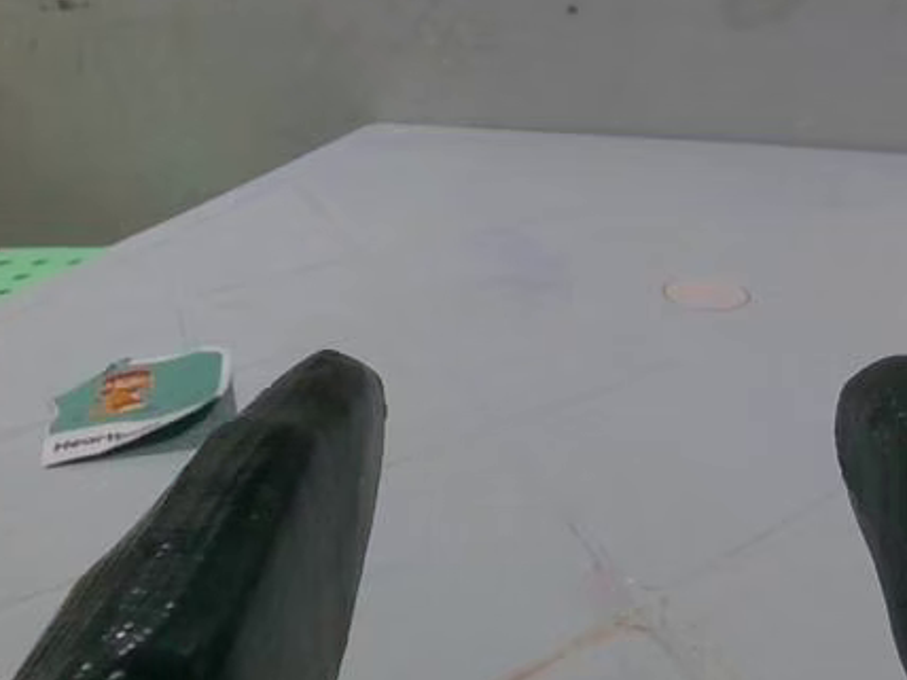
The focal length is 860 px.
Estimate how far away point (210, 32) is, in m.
0.93
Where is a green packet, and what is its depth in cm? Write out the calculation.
Pixel: (134, 397)
Endpoints: (45, 438), (228, 355)
Span in pixels = √((228 − 45)² + (438 − 355)²) = 201 px
True span ≈ 8.5 cm
Depth = focal length × true span / span in pixels = 860 × 8.5 / 201 = 36.4 cm
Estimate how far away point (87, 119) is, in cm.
98.7
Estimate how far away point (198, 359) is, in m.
0.41
